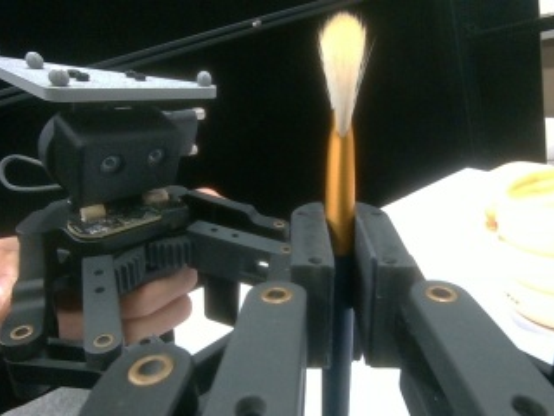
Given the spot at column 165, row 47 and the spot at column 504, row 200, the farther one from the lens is the spot at column 165, row 47.
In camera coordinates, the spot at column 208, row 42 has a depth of 108.3 centimeters.
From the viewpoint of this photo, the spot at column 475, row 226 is 42.9 centimeters away.
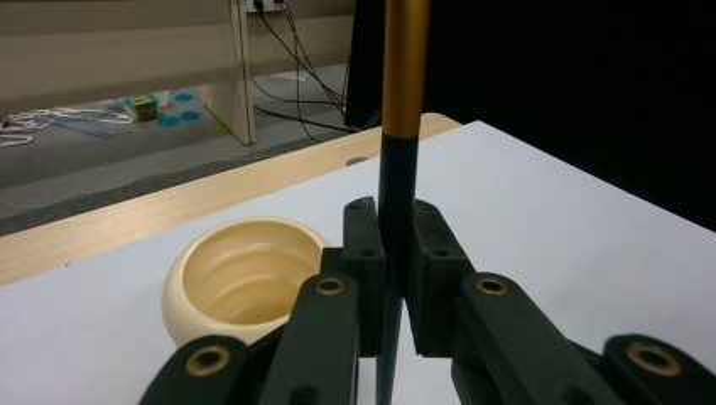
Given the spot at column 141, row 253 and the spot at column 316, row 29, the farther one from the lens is the spot at column 316, row 29.
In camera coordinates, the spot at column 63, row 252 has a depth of 35.5 centimeters.
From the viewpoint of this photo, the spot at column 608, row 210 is 46.5 centimeters away.
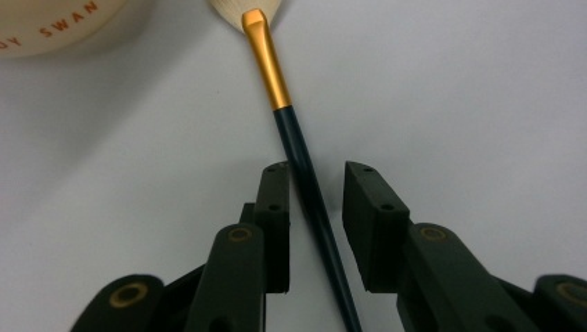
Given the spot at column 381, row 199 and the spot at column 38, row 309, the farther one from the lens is the spot at column 38, row 309.
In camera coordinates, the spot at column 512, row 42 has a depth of 11.8 centimeters.
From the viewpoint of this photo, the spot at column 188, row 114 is 11.1 centimeters away.
